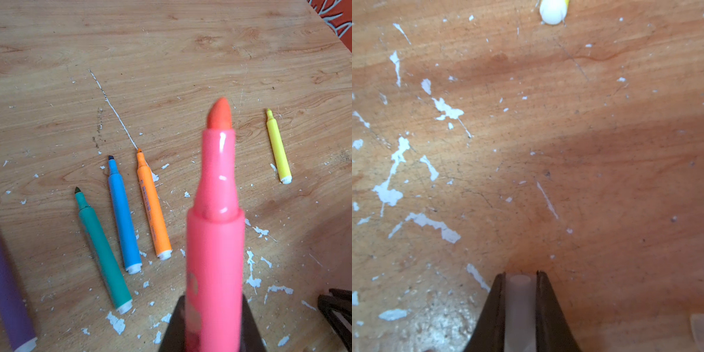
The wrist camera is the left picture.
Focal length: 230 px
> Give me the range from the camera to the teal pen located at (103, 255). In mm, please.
The depth is 232 millimetres.
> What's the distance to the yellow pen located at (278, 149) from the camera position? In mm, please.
It's 323 millimetres away.
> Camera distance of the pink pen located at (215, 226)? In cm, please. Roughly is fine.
Looks like 6 centimetres.
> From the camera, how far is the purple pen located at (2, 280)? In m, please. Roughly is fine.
Roughly 0.22 metres.
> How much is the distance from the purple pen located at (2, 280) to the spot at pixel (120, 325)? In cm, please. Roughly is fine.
About 10 centimetres apart.
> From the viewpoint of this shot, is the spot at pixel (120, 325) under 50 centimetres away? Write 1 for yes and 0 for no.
1
